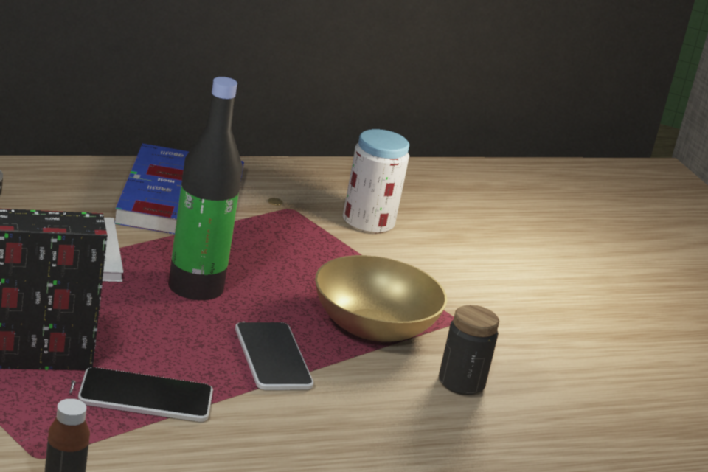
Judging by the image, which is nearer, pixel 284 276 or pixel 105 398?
pixel 105 398

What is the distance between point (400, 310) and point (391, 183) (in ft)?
0.830

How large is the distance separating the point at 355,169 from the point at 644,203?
579 millimetres

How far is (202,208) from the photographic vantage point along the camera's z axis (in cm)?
202.3

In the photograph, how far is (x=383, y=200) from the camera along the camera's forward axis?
232.4 centimetres

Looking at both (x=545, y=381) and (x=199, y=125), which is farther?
(x=199, y=125)

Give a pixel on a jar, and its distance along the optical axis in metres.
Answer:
(469, 349), 1.952 metres

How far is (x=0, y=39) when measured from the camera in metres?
2.392

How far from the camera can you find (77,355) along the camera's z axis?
1876mm

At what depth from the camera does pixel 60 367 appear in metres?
1.878

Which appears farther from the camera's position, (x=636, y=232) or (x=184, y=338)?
(x=636, y=232)

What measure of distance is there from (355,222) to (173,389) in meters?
0.562

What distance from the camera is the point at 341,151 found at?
8.869ft

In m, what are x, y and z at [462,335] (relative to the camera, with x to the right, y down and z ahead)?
(0.135, 0.124, 1.951)

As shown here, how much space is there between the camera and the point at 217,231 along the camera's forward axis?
204.2 cm

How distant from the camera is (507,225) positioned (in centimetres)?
246.0

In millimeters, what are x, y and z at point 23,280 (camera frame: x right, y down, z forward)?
(-384, 52, 1810)
